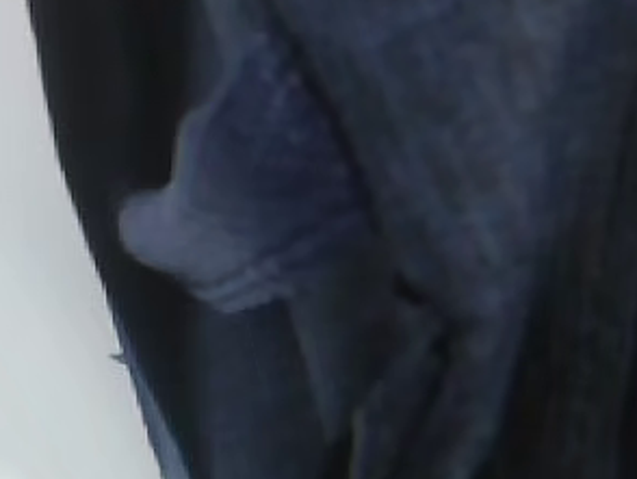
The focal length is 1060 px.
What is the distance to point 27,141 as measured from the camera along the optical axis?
0.938ft

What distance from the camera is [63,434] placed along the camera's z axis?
263 mm

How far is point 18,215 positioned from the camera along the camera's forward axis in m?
0.279

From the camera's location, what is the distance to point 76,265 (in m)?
0.277

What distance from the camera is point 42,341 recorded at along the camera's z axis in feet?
0.885

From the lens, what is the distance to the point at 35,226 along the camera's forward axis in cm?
27.9

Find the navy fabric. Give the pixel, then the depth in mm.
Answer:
(419, 449), 101 mm
